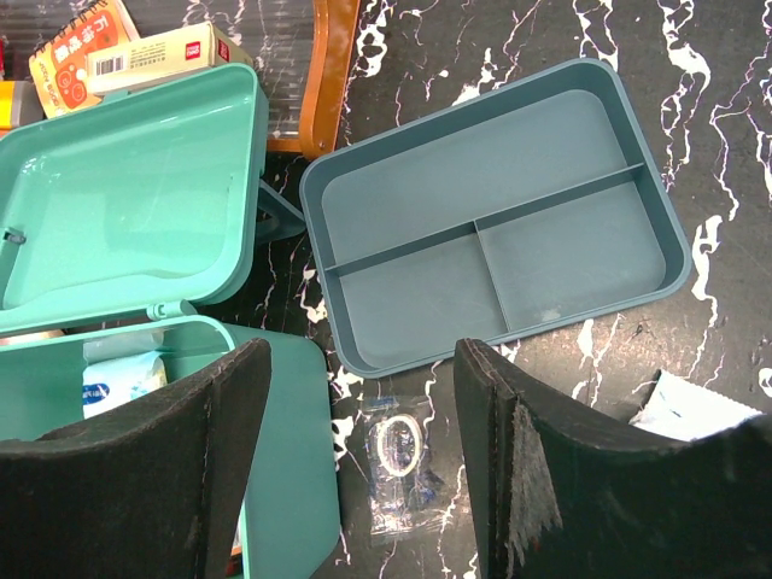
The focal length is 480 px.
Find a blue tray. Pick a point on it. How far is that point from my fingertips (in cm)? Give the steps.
Where the fingertips would meet: pixel (361, 347), depth ≈ 14.9 cm
Blue tray: pixel (510, 216), depth ≈ 31.0 cm
Ahead = object depth - fingertip depth = 31.0 - 14.9 = 16.1 cm
Right of the fingertips ≈ 8.9 cm
Down from the fingertips ≈ -6.7 cm
Straight-line distance = √(ahead² + right² + down²) = √(16.1² + 8.9² + (-6.7)²) = 19.6 cm
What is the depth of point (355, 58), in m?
0.36
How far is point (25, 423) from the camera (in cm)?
32.2
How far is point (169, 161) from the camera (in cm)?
30.7
